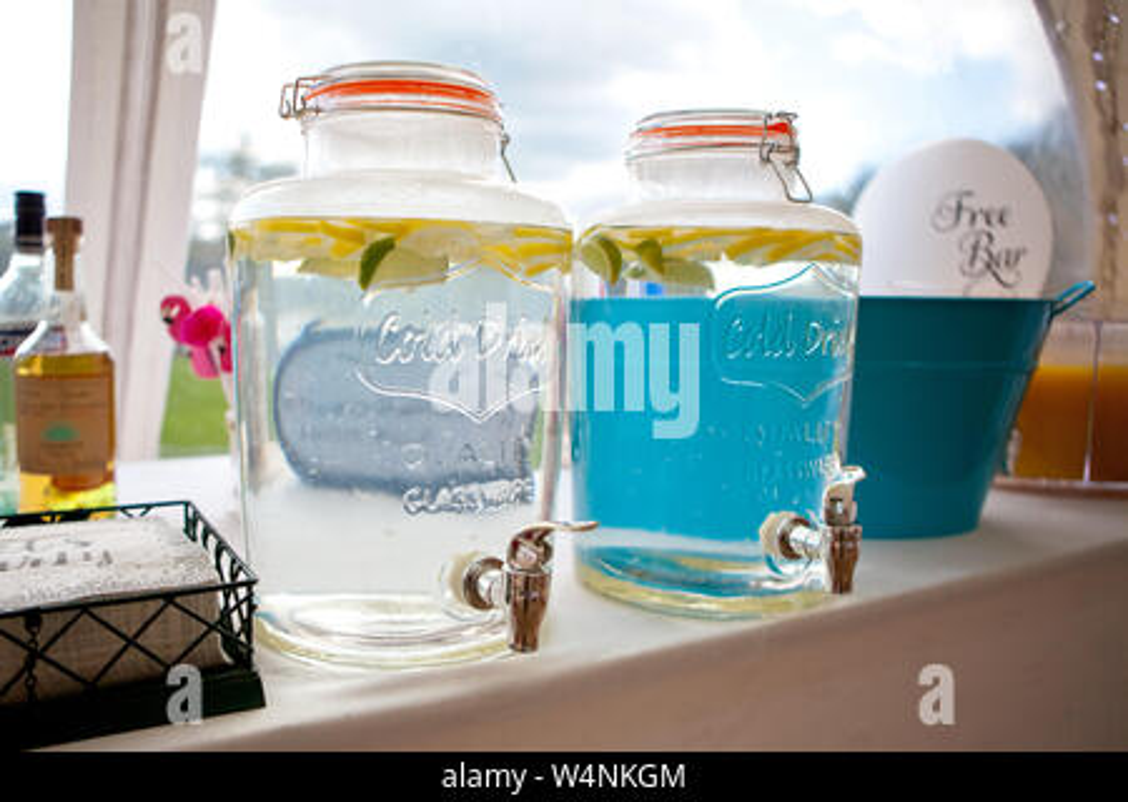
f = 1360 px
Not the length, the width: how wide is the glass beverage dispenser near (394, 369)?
Around 19.4 centimeters
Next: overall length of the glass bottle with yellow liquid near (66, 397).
Around 22.4 centimeters
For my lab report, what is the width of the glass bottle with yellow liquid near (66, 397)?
Around 7.4 centimeters
